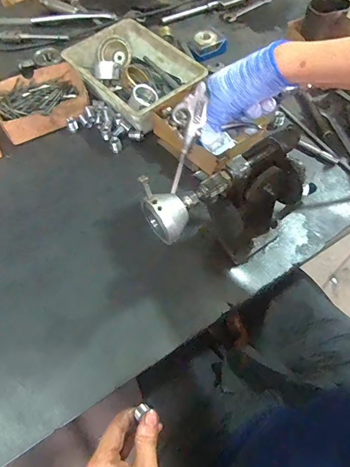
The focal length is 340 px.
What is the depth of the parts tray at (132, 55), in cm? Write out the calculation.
Opposite edges: (67, 47), (151, 131)
True size ≈ 23.2 cm
Size in pixels = sqrt((151 - 67)^2 + (131 - 47)^2) = 119 px
Distance = focal length * true size / size in pixels = 340 * 23.2 / 119 = 66.3 cm
